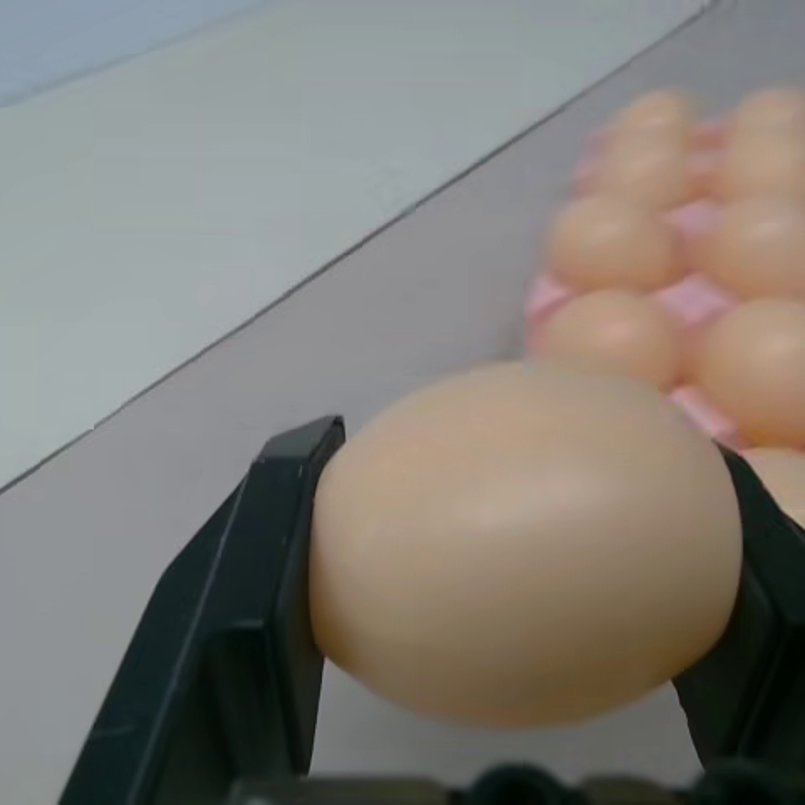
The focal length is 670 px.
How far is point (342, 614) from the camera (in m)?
0.067
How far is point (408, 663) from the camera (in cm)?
6.5
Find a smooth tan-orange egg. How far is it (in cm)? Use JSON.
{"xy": [607, 242], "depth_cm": 18.6}
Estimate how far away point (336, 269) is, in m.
0.267
